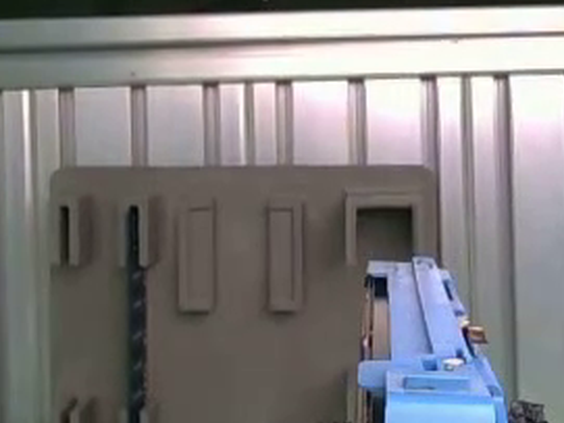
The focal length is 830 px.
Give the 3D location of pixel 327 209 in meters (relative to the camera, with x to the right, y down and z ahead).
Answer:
(0.025, -0.002, 0.442)

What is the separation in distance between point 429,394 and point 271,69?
0.331 m

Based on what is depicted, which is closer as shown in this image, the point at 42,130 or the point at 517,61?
the point at 517,61

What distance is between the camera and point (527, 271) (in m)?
0.445

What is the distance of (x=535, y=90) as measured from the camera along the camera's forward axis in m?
0.435

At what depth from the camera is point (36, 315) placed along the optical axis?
474 millimetres

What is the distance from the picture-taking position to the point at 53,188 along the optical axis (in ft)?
1.499

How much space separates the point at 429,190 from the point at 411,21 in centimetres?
9.2

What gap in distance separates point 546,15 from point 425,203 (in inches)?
4.78

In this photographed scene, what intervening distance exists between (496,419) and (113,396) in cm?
36.3

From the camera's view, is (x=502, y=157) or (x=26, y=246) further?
(x=26, y=246)

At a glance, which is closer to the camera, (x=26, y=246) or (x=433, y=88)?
(x=433, y=88)

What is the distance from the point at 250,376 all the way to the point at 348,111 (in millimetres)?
150

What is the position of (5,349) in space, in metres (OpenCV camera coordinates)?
(-0.149, 0.073, 0.478)

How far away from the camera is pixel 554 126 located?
0.436 metres

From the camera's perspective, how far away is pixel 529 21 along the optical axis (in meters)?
0.429

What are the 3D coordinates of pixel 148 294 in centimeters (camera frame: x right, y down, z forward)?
(-6.9, 4.3, 45.6)

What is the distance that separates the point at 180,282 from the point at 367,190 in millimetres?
109

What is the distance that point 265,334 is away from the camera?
0.451 m

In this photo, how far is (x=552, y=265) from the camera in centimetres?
44.4

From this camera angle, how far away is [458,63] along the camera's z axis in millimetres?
437
